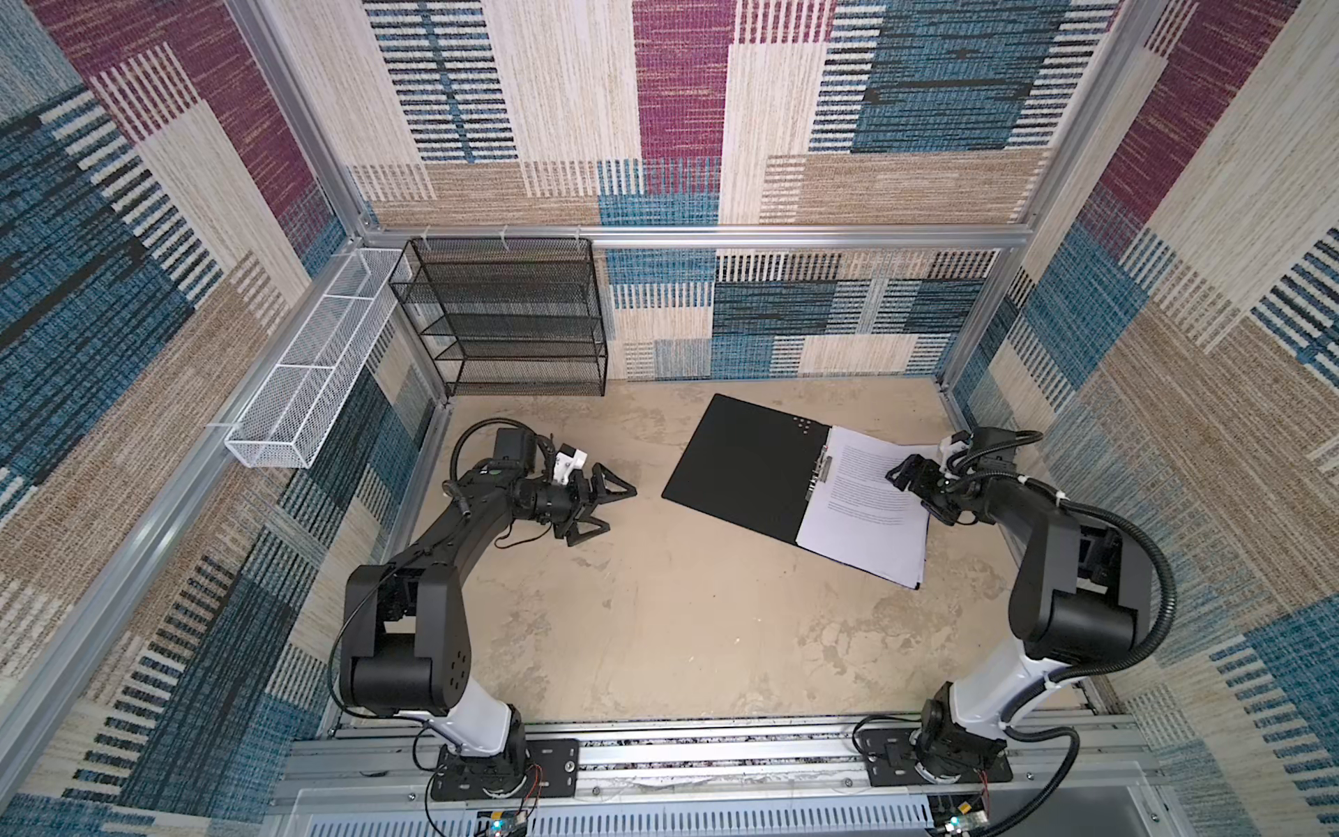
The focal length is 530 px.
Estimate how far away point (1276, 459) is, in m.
0.582
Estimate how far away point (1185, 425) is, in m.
0.685
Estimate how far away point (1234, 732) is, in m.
0.644
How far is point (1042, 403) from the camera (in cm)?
96.0
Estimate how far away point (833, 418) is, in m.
1.164
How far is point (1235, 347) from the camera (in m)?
0.622
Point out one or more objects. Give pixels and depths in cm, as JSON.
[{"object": "red and black ring binder", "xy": [767, 447], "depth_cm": 111.9}]
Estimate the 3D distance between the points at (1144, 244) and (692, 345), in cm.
77.1
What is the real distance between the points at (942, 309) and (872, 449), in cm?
34.2
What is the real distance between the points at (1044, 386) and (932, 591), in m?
0.421
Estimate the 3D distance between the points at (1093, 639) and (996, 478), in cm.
25.3
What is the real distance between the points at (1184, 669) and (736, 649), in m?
0.598
